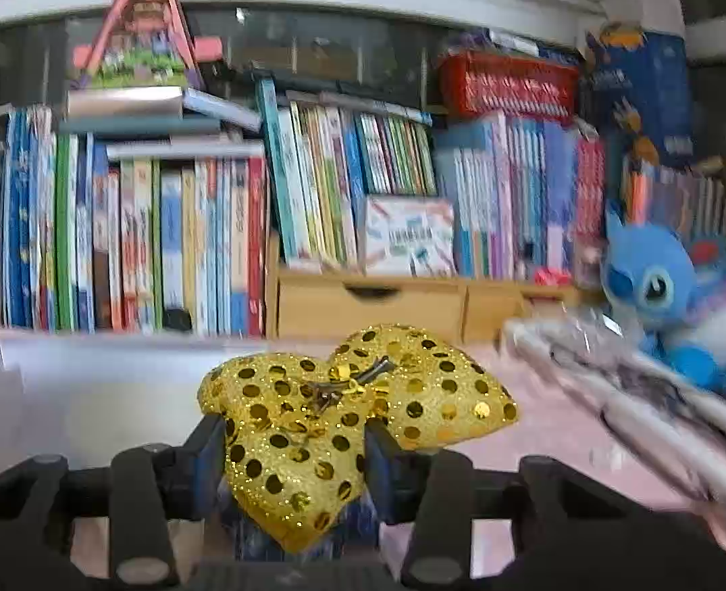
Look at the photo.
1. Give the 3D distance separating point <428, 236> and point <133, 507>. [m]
0.601 meters
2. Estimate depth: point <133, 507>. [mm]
67 millimeters
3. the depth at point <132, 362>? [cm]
46.6 centimeters
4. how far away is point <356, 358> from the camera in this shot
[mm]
163 millimeters
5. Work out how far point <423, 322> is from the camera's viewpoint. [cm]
64.9 centimeters
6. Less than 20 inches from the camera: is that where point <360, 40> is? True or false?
False
